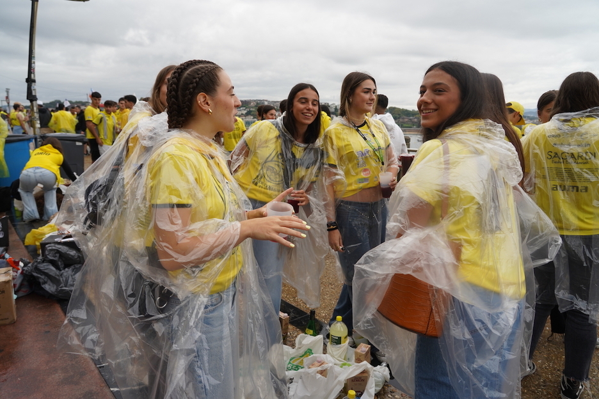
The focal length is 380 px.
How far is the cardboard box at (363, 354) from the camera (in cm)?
225.6
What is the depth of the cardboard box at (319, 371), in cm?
205.1
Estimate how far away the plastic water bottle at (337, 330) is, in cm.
243.9
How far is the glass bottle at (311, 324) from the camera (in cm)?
260.4
